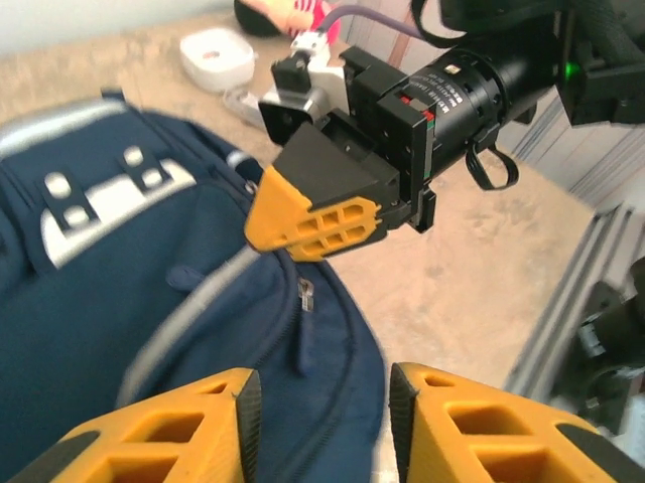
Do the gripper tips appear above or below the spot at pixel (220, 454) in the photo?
above

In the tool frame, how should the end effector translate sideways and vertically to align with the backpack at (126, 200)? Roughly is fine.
0.16 m left; 0.03 m down

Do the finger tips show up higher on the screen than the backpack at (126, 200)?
no

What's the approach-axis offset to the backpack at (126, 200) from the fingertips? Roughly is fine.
0.22 m

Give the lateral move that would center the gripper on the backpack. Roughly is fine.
0.16 m left

